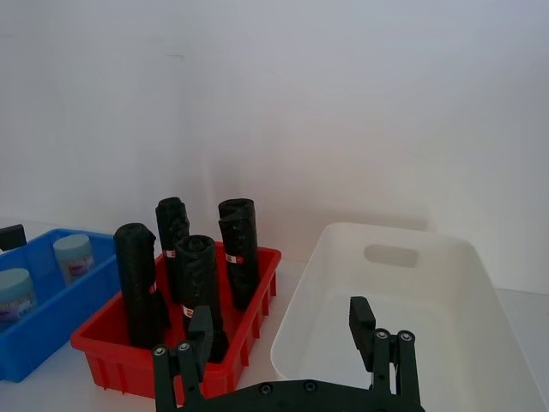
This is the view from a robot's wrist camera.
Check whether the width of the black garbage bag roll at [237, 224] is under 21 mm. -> No
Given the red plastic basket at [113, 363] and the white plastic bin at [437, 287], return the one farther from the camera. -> The white plastic bin is the farther one.
